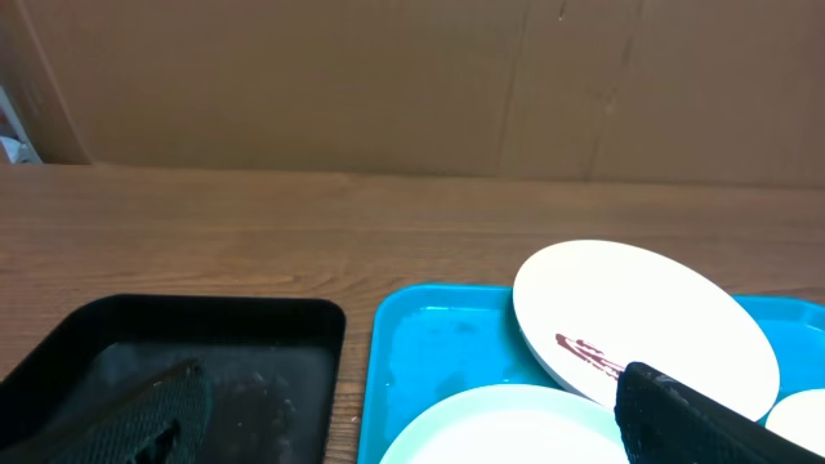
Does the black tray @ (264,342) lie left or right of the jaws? left
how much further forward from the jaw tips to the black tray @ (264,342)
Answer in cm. about 17 cm
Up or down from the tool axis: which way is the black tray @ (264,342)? down
